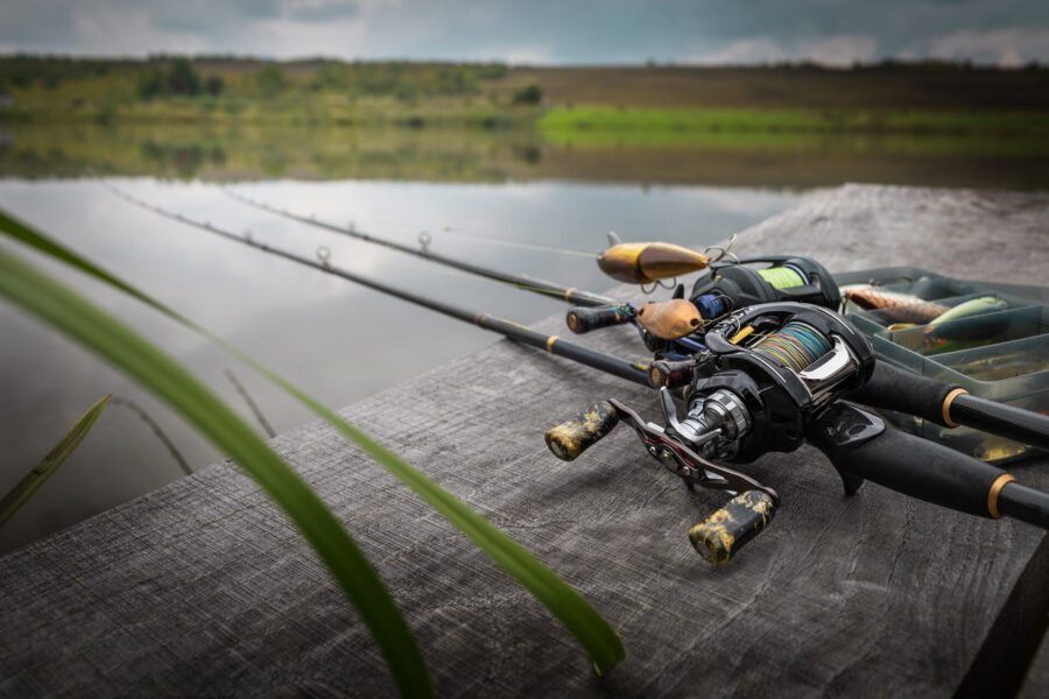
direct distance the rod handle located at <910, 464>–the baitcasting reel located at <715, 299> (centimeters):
14
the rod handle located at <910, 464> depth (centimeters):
33
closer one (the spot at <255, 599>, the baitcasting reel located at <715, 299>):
spot at <255, 599>
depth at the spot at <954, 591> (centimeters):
34
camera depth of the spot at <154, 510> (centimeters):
39
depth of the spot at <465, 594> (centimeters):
34
